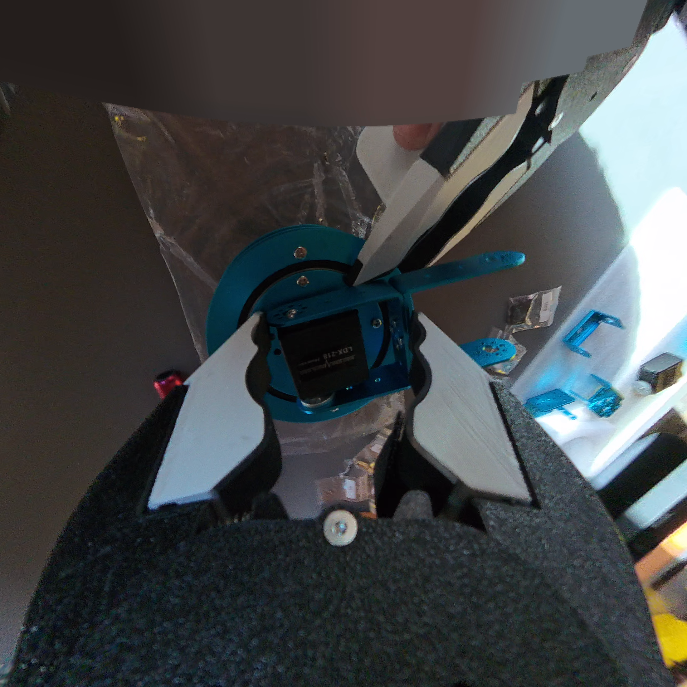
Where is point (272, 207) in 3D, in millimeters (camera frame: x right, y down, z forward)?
(-49, -94, 199)

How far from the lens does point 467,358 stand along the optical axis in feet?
0.329

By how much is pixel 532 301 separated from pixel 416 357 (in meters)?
0.249

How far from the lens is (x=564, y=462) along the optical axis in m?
0.066

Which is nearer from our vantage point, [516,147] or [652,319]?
[516,147]

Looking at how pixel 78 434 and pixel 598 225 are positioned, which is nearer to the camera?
pixel 78 434

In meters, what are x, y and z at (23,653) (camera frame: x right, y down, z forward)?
(-0.046, 0.044, 0.041)

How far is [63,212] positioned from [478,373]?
243 millimetres

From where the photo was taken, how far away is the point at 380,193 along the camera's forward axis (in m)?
0.136

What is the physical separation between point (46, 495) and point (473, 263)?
37.9cm

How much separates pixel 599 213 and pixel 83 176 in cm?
39.9

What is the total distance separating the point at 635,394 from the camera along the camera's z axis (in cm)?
39.4

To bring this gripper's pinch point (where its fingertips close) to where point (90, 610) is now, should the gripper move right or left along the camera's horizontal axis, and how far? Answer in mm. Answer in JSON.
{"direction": "left", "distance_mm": 39}

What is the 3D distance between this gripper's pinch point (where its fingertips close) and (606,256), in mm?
303

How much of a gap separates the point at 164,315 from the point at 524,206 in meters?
0.302

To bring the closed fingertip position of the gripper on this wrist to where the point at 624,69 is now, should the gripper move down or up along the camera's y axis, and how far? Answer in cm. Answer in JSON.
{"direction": "up", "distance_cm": 10.8}

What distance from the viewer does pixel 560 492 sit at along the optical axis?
60 mm

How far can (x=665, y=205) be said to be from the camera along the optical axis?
0.910 ft

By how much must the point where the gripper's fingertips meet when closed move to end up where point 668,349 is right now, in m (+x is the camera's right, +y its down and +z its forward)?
(0.416, 0.022, 0.216)

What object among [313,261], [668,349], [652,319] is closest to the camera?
[313,261]

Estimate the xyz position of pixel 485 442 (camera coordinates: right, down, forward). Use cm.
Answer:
(3.5, 2.5, 7.1)

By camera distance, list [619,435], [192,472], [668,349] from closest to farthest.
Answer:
1. [192,472]
2. [668,349]
3. [619,435]

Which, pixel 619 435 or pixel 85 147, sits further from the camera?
pixel 619 435

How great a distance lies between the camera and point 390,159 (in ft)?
0.437

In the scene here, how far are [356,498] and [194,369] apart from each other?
9.35 inches

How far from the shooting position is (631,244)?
287 millimetres

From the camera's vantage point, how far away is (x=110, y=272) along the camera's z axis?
0.192 metres
